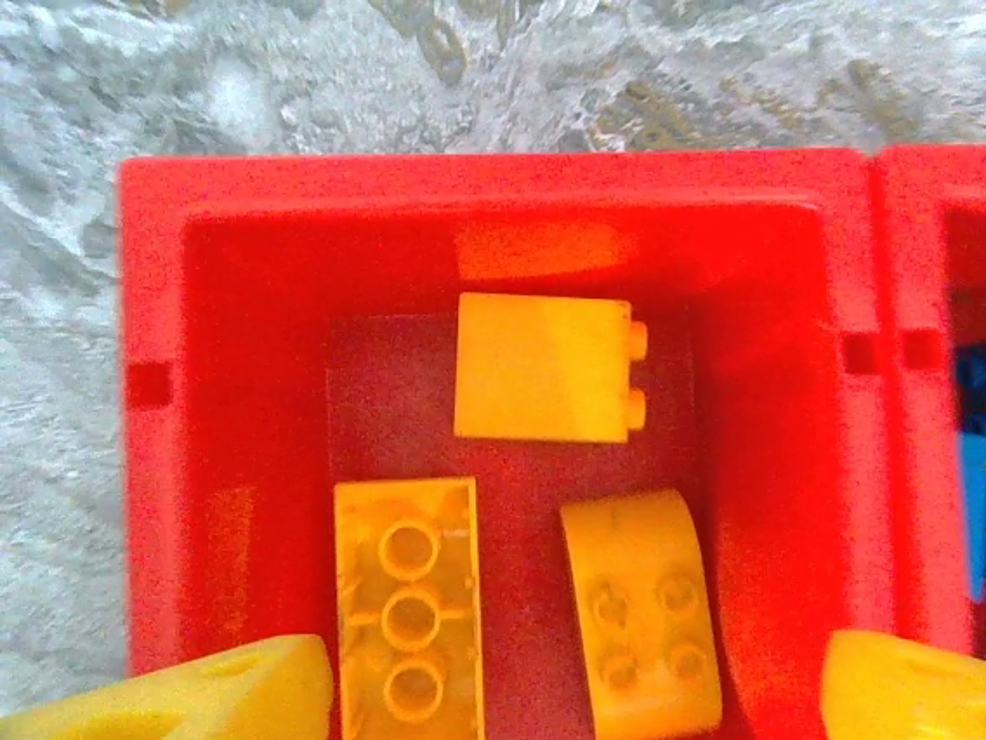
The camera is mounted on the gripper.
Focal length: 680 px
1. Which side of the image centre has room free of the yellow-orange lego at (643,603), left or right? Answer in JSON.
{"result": "left"}
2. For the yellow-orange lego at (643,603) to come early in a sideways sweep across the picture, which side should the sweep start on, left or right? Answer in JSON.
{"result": "right"}
